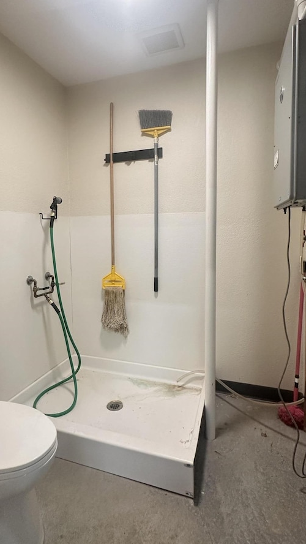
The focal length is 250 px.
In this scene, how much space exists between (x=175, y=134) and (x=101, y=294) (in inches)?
52.3

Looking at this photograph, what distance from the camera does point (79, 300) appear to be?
2095 millimetres

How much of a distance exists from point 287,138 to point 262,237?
2.48 ft

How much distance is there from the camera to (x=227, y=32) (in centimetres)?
139

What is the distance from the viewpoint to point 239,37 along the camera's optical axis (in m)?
1.43

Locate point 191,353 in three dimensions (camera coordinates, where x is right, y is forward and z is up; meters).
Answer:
(0.27, 1.90, -0.57)

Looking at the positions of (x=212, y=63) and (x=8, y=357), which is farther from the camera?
(x=8, y=357)

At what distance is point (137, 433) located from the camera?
4.77ft

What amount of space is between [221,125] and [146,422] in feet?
6.27

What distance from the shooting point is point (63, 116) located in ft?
6.10

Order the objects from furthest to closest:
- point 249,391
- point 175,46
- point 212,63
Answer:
point 249,391 → point 175,46 → point 212,63

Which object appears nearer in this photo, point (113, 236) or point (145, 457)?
point (145, 457)

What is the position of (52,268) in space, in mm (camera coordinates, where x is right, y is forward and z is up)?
(-759, 1844, 40)

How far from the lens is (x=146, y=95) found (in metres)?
1.71

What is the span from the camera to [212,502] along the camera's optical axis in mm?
1205

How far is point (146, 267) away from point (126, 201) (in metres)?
0.52

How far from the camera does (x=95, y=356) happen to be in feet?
6.95

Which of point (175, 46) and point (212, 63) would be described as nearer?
point (212, 63)

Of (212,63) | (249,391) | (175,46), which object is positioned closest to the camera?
(212,63)

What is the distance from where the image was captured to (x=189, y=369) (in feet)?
6.32

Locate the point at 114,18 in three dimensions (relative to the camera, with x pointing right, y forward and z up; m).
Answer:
(-0.21, 1.23, 1.38)

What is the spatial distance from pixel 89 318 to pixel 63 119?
5.34 feet

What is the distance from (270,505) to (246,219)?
1432 millimetres
